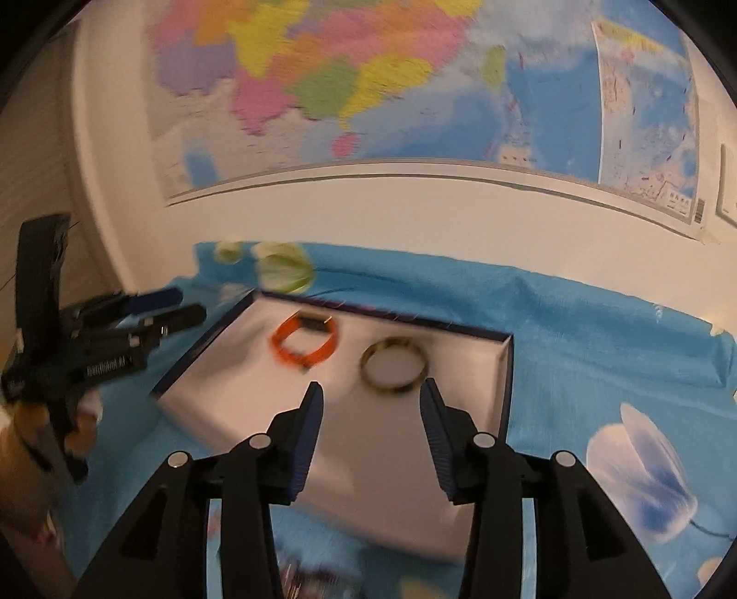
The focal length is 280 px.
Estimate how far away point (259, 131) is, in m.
0.306
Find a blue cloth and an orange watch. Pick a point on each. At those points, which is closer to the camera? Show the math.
Blue cloth: pixel (610, 369), depth ≈ 20.4 cm
Orange watch: pixel (308, 321), depth ≈ 29.3 cm
Depths: 20.4 < 29.3
Closer: blue cloth
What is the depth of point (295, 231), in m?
0.390
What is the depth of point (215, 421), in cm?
21.9
